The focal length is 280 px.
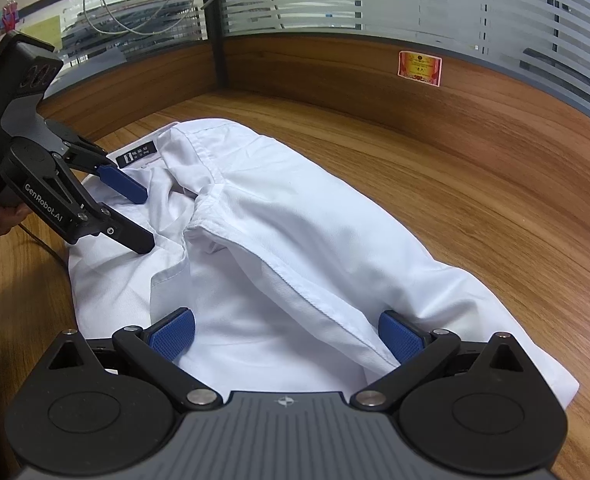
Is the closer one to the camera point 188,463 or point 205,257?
point 188,463

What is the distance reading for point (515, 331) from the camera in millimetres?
107

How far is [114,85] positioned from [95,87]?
0.144 feet

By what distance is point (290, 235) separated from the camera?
6.01 inches

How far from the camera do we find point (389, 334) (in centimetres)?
11.1

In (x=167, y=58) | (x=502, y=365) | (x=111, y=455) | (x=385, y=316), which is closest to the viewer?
(x=111, y=455)

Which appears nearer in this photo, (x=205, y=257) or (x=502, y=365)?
(x=502, y=365)

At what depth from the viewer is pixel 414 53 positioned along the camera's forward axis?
0.300m

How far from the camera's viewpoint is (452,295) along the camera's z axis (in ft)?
0.393

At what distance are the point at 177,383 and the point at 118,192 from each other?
0.234 metres

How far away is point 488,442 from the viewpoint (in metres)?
0.035

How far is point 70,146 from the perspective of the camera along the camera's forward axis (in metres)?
0.172

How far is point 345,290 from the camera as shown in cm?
13.6

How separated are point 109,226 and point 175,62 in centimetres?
54.7

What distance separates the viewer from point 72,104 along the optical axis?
0.400 metres

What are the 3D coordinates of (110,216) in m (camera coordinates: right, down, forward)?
(-0.119, -0.016, 0.159)

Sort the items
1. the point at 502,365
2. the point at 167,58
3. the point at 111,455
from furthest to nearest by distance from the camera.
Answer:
the point at 167,58 > the point at 502,365 > the point at 111,455

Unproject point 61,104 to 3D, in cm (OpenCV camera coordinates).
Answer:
(-45.9, -27.2, 38.1)

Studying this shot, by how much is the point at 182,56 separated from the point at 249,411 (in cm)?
69.1

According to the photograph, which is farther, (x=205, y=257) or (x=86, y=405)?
(x=205, y=257)

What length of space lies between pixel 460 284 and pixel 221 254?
123 mm

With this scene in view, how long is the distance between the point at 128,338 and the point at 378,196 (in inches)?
9.38

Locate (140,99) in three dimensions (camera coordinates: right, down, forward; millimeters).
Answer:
(-330, -307, 505)
